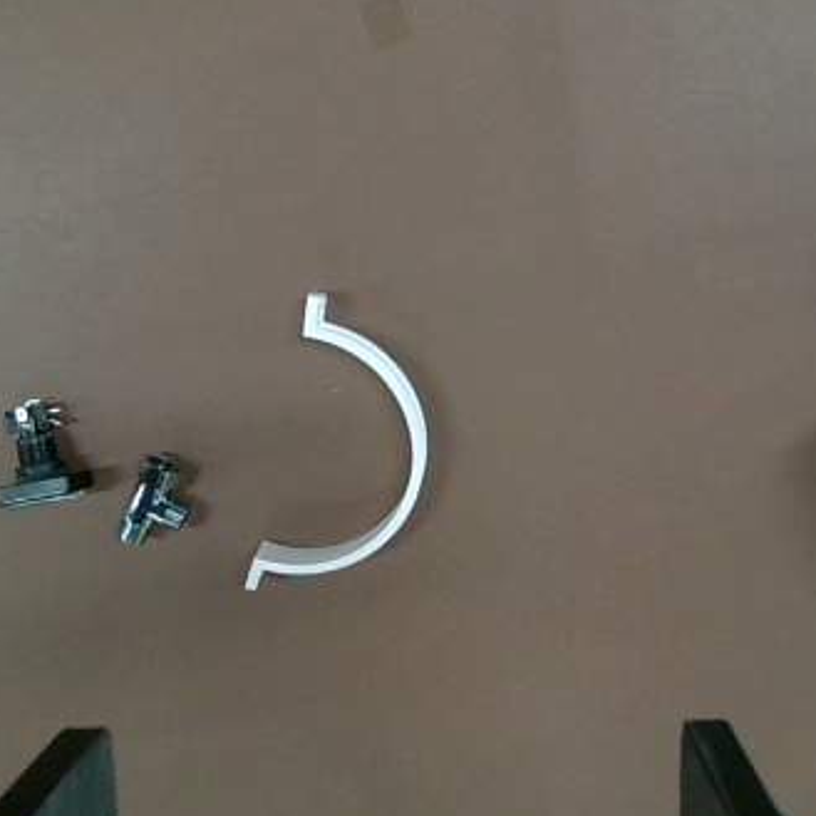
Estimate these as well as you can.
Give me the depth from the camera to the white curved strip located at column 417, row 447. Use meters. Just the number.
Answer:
0.597
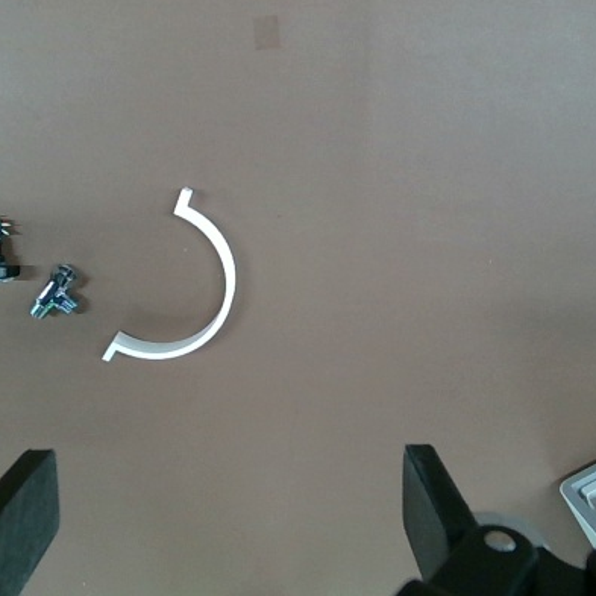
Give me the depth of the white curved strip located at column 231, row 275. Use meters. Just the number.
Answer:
0.584
